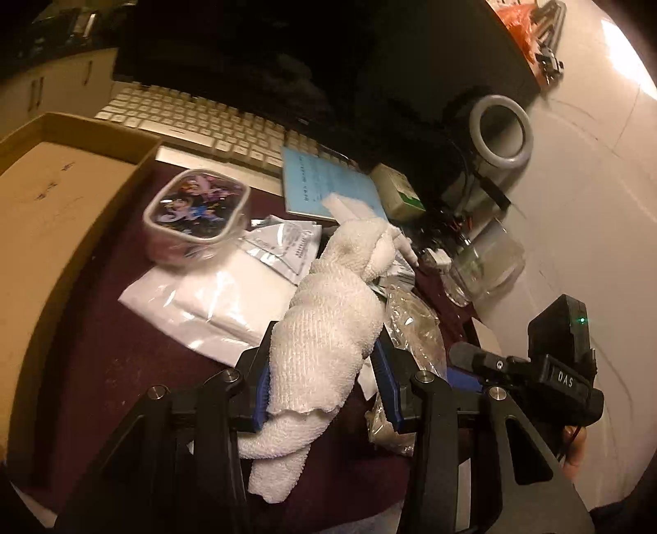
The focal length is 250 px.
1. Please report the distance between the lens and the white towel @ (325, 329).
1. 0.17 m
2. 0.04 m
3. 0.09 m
3. 0.09 m
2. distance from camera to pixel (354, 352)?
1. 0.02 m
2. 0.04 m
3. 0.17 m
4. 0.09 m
4. 0.09 m
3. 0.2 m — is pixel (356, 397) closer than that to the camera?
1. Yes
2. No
1. Yes
